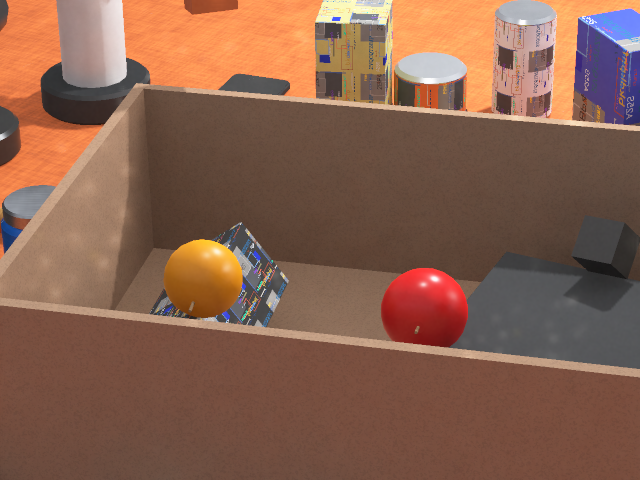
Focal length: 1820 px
* **depth to the cube near (606, 247) (meters):** 1.53
* **camera depth of the spot at pixel (420, 9) (meters):** 2.28
* **proximity winner the can near (523, 59) vs the spot at pixel (146, 88):** spot at pixel (146, 88)
* **the spot at pixel (26, 444) z distance from camera (meters):** 1.39
* **farther object (the spot at pixel (360, 74) | the spot at pixel (445, 372)):** spot at pixel (360, 74)
